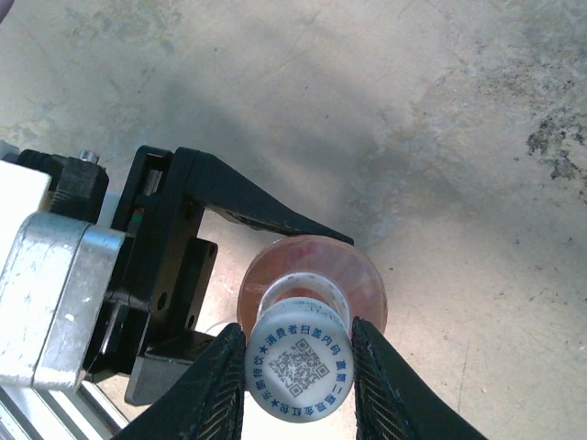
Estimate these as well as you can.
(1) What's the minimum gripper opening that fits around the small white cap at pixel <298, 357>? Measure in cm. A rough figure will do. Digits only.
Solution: 3
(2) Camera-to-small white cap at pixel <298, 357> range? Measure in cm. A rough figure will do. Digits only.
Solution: 9
